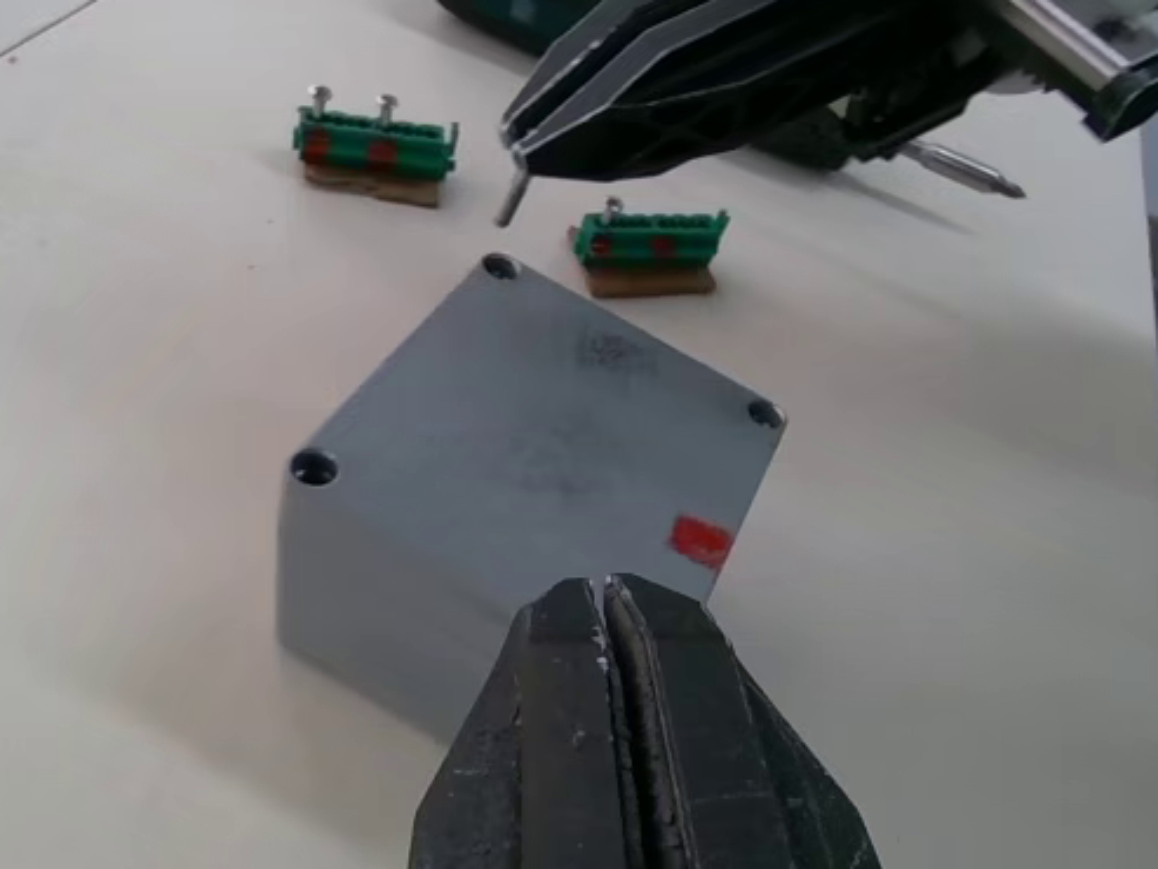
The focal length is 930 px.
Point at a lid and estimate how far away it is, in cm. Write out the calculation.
Location: (532, 419)
Edges: (381, 368), (721, 559)
Span in the image = √((721 − 381)² + (559 − 368)²) = 390 px
Actual span ≈ 6.8 cm
Distance from the camera = focal length × actual span / span in the image = 930 × 6.8 / 390 = 16.2 cm
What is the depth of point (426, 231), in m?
0.273
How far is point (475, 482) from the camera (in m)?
0.155
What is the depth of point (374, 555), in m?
0.149
